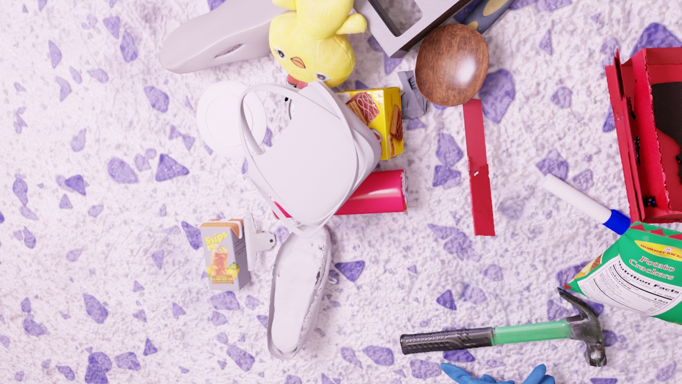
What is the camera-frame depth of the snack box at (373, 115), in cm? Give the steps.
Edge pixels: (381, 88), (381, 160)
Real span across the line of sight ≈ 11.1 cm
Apparent span = 160 - 88 = 72 px
Focal length ≈ 490 px
Depth = focal length · real span / apparent span = 490 · 11.1 / 72 = 75.5 cm
